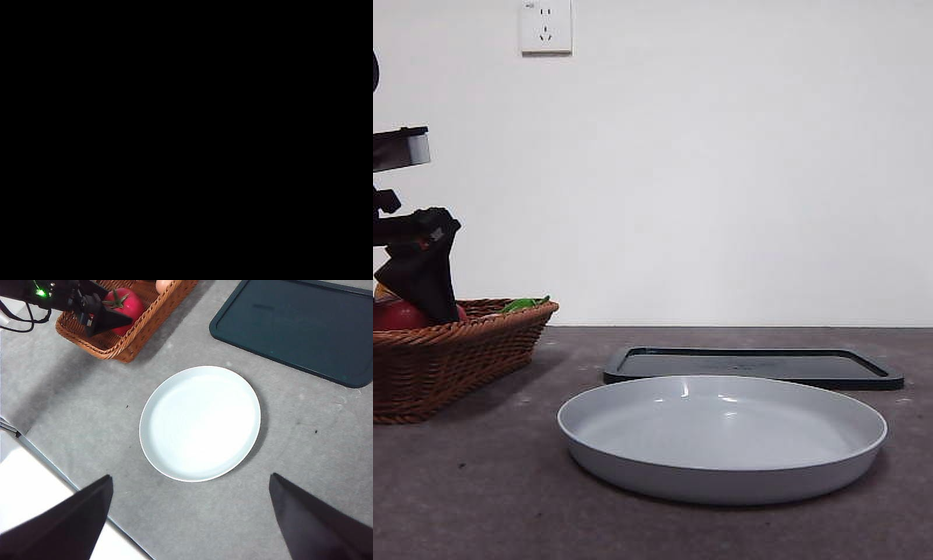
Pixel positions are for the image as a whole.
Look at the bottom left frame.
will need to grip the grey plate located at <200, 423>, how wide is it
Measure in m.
0.185 m
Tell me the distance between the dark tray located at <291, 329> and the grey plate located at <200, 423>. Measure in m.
0.207 m
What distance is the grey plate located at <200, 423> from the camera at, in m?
0.400 m
